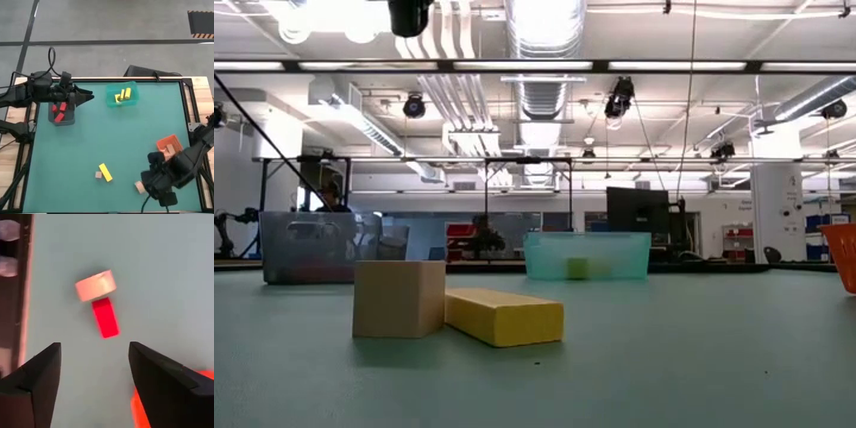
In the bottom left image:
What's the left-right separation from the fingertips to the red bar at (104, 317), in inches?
Right: 1.0 in.
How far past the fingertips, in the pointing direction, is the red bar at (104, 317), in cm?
19.1 cm.
